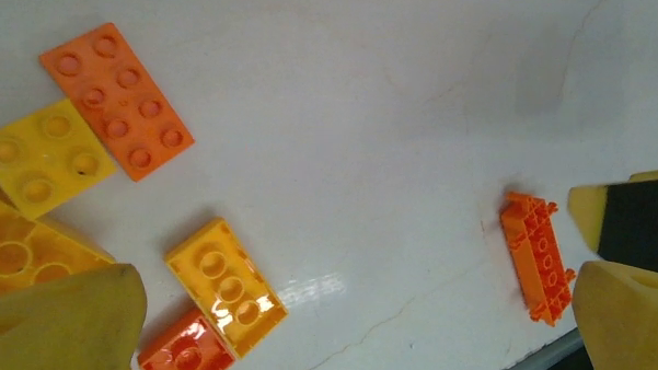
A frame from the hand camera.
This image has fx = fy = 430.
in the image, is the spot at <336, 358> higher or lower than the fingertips Lower.
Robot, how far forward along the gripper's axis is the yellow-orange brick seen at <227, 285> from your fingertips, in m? 0.083
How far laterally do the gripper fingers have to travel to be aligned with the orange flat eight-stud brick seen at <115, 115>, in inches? left: 4.0
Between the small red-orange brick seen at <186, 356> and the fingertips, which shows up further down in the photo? The small red-orange brick seen at <186, 356>.
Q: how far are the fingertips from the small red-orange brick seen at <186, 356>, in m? 0.147
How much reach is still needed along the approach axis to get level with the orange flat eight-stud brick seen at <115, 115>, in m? 0.096
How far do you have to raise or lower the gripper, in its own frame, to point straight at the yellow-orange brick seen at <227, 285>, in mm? down: 87
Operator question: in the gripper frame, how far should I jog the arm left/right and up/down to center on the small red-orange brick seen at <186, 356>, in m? left: 0.078 and down: 0.109
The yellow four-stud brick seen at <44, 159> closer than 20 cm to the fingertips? Yep.
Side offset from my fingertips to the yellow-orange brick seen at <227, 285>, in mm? left: 62
